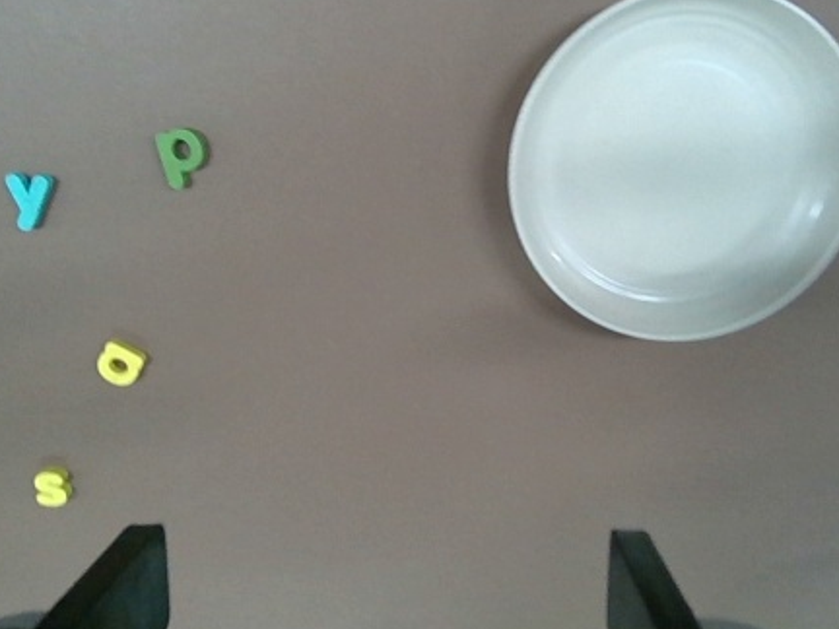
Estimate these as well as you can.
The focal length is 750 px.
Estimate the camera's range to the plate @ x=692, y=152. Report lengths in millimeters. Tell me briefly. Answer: The camera is separated from the plate @ x=692, y=152 by 427mm.
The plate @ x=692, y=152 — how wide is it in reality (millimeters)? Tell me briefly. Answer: The plate @ x=692, y=152 is roughly 198mm across.
